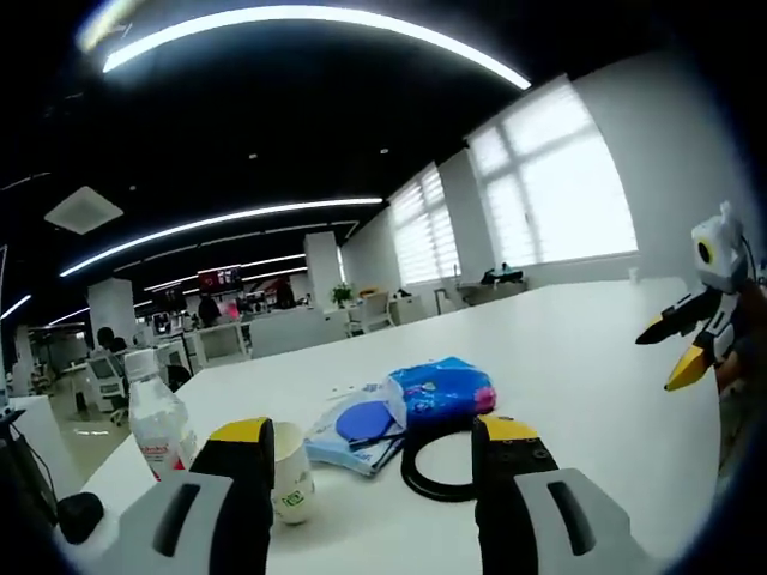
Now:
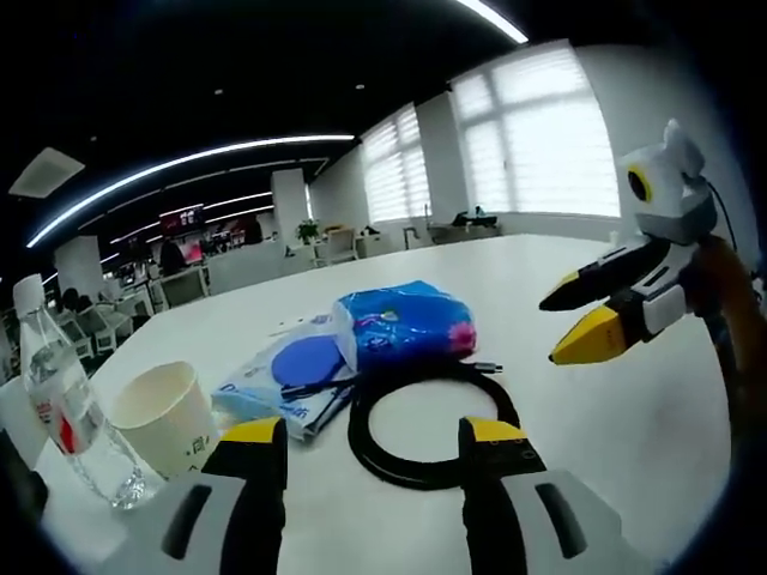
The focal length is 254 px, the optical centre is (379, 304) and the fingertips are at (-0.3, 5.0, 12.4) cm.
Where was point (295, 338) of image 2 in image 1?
[352, 403]
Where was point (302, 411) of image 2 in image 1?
[366, 456]
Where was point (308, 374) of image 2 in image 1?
[367, 430]
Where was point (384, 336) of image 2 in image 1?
[426, 401]
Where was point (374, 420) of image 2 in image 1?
[419, 460]
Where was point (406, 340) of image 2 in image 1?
[443, 404]
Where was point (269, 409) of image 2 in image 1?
[340, 455]
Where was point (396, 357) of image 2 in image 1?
[435, 417]
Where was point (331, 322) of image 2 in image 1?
[381, 390]
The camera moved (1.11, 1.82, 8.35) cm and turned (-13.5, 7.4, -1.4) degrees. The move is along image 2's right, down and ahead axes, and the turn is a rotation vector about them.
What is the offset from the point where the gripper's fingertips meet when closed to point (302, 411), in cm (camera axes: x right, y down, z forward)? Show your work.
In image 1: (366, 456)
Lens distortion: too large to triangulate
Depth ≈ 18.2 cm
Right of the camera ≈ -6.1 cm
Down from the camera ≈ 8.5 cm
From the fingertips = (right, down, depth) - fingertips = (-6.1, 8.5, 18.2) - (-0.3, 5.0, 12.4) = (-5.8, 3.5, 5.8) cm
Between the fingers? no
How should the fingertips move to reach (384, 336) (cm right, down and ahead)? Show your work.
In image 1: (426, 401)
Lens distortion: small
With the camera's turn undone = (426, 401) rotated by (13.5, -7.4, 1.4) degrees = (389, 337)
Shift in x = 389 - 384 = 5 px, too small to triangulate
Depth ≈ 22.6 cm
Right of the camera = (x - centre x) * depth / focal length = (384 - 379) * 22.6 / 254 = 0.4 cm
Down from the camera = (y - centre y) * depth / focal length = (336 - 304) * 22.6 / 254 = 2.8 cm
From the fingertips = (right, down, depth) - fingertips = (0.4, 2.8, 22.6) - (-0.3, 5.0, 12.4) = (0.7, -2.2, 10.2) cm
Between the fingers? no
